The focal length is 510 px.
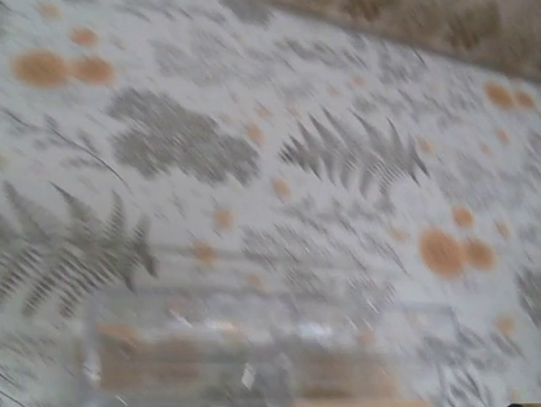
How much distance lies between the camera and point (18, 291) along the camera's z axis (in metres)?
0.302

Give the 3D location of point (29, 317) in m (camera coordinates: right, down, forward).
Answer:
(-0.147, 0.069, 0.296)

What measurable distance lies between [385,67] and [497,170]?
0.161 meters

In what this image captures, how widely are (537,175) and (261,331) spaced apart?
38.2 centimetres

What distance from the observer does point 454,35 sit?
645 mm

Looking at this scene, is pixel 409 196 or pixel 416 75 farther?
pixel 416 75

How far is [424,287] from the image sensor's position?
1.383 ft

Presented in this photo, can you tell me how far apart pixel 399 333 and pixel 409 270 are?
6.0 centimetres

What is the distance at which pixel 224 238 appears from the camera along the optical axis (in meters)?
0.378

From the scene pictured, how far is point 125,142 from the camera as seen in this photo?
1.286 ft

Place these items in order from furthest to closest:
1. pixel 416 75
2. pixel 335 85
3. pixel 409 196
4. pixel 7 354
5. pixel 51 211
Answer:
pixel 416 75, pixel 335 85, pixel 409 196, pixel 51 211, pixel 7 354

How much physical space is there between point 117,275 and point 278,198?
14.7 centimetres

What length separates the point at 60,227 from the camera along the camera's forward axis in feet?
1.098

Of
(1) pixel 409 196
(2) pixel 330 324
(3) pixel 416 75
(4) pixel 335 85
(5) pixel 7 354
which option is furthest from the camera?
(3) pixel 416 75

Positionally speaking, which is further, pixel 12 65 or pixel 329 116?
pixel 329 116

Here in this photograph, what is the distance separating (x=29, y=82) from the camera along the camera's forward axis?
0.390 meters

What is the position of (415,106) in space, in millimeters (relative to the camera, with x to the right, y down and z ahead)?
(151, -101, 551)

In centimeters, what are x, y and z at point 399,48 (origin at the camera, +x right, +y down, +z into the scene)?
(14.5, -17.4, 59.9)

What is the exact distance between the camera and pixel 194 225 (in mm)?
374

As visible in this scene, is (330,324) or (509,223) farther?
(509,223)

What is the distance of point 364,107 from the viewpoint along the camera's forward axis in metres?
0.519

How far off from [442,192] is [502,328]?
13.5 centimetres

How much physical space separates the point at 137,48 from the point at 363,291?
0.930ft
